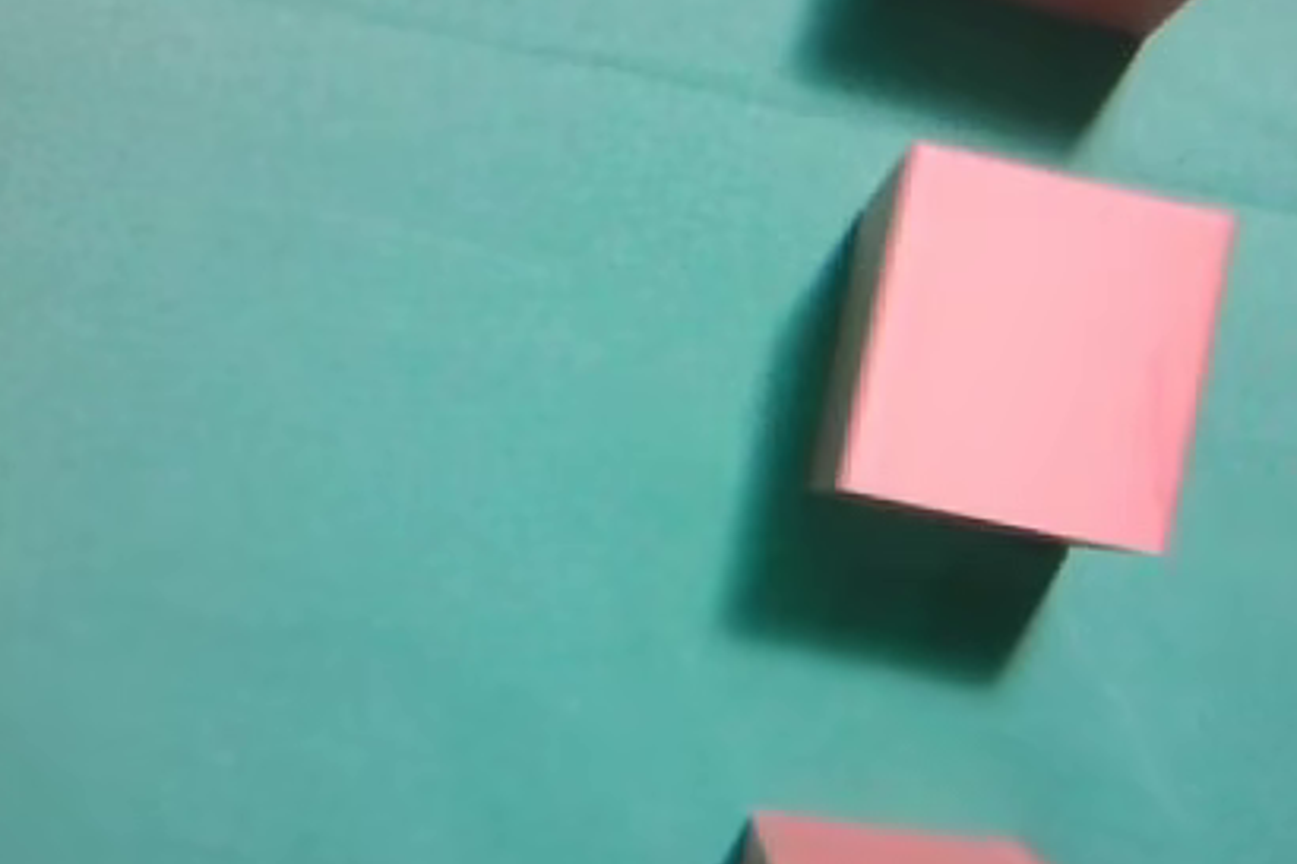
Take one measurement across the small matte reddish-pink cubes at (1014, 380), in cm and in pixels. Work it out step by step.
Actual span ≈ 3.1 cm
Opposite edges: (984, 523), (1060, 174)
Apparent span = √((1060 - 984)² + (523 - 174)²) = 357 px
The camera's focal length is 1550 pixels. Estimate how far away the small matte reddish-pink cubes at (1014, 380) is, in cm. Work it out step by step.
Distance = focal length · actual span / apparent span = 1550 · 3.1 / 357 = 13.5 cm
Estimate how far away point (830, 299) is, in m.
0.16
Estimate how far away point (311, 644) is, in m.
0.16
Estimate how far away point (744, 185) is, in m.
0.16
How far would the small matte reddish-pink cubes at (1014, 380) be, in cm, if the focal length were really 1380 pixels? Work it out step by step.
Distance = focal length · actual span / apparent span = 1380 · 3.1 / 357 = 12.0 cm
